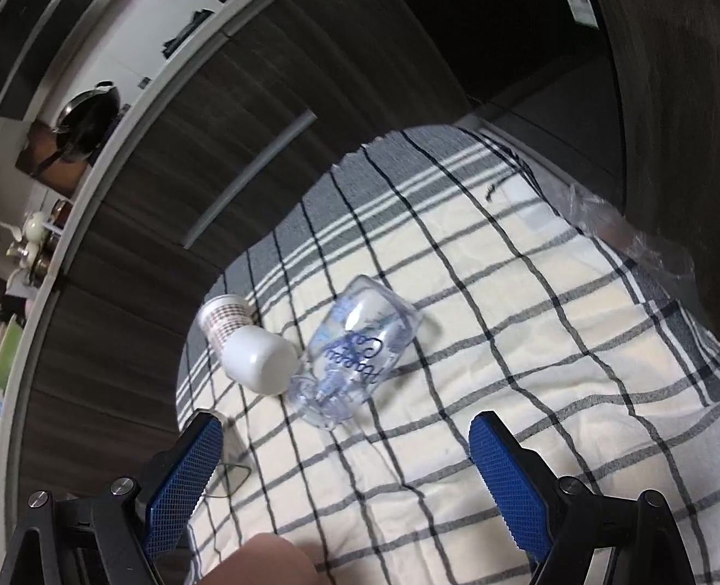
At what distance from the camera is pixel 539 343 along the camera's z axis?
0.725 ft

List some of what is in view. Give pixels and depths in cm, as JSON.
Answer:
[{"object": "cloth", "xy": [532, 357], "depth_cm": 21.9}, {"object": "white bottle", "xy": [259, 357], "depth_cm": 31.5}]

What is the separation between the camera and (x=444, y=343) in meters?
0.271

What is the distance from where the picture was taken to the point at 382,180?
0.412 metres

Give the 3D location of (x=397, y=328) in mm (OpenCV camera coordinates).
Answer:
(28, 26, 249)

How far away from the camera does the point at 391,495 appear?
230 millimetres

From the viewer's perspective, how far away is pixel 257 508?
0.974ft

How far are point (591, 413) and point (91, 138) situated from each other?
1381mm

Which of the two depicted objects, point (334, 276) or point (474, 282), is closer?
point (474, 282)

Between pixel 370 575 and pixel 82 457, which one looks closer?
pixel 370 575

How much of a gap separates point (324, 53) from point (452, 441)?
0.916 meters

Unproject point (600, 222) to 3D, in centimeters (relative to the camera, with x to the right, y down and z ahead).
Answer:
(50.2, -15.8, 56.3)

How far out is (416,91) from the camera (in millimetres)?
874

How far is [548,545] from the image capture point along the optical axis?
5.1cm

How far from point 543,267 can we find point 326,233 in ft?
0.901

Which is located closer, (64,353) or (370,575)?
(370,575)

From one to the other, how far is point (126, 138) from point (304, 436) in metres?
0.899

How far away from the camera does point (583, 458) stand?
0.542 ft
